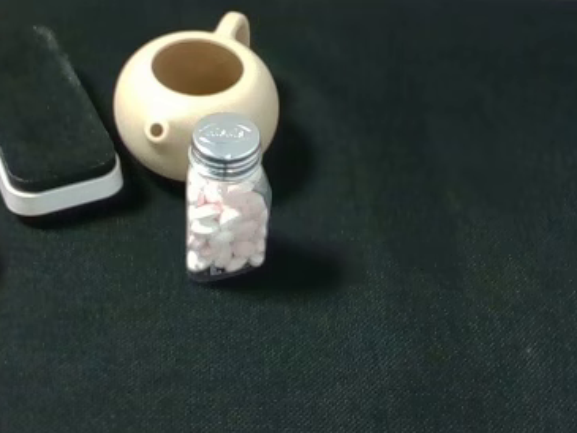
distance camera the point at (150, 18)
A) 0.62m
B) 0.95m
A)
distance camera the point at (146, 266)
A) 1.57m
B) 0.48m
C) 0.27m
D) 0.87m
B)
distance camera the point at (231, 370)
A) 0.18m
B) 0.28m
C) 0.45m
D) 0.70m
C)
